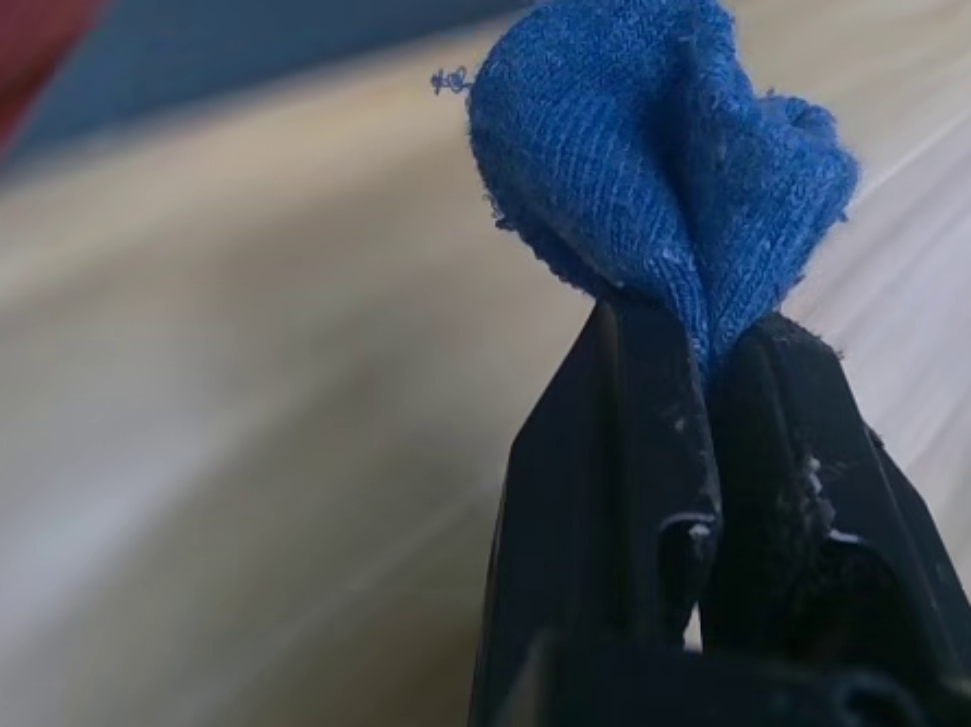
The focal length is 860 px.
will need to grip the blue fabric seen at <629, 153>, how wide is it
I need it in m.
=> 0.028 m
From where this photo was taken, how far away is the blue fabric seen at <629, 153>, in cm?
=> 8.7 cm
